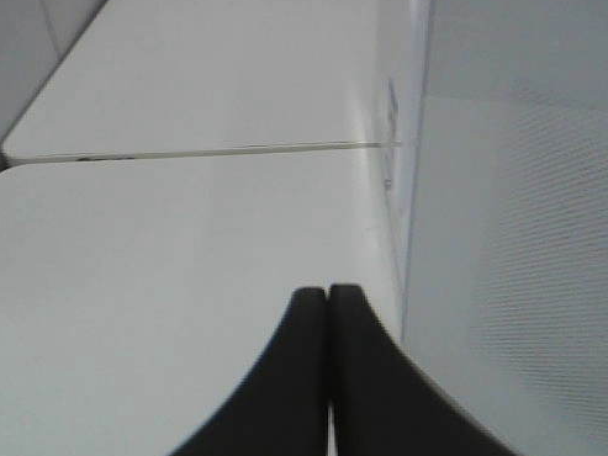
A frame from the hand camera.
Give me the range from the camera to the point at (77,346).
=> Roughly 16.2 inches
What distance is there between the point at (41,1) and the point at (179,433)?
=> Roughly 22.3 inches
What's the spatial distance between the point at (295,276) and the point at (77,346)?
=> Roughly 5.9 inches
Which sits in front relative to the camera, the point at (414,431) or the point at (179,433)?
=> The point at (414,431)
